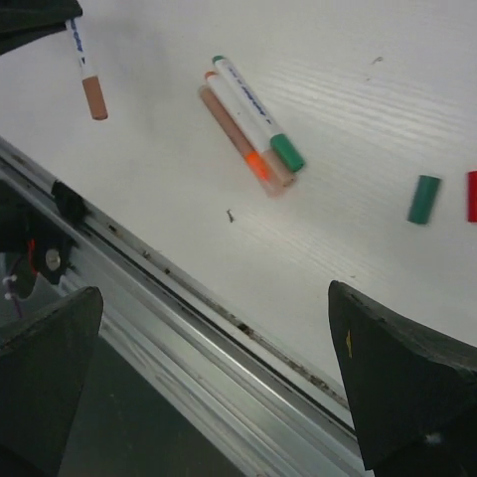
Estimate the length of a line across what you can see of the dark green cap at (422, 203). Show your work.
Actual span ≈ 3.0 cm
Opposite edges: (417, 223), (431, 176)
Span in the image = √((431 − 417)² + (223 − 176)²) = 49 px
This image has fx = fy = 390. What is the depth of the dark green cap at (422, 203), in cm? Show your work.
Distance from the camera = focal length × actual span / span in the image = 390 × 3.0 / 49 = 23.9 cm
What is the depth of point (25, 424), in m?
0.093
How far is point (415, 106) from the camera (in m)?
0.248
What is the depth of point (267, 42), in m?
0.306
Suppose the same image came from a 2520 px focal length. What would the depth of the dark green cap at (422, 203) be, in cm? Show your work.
Distance from the camera = focal length × actual span / span in the image = 2520 × 3.0 / 49 = 154.3 cm
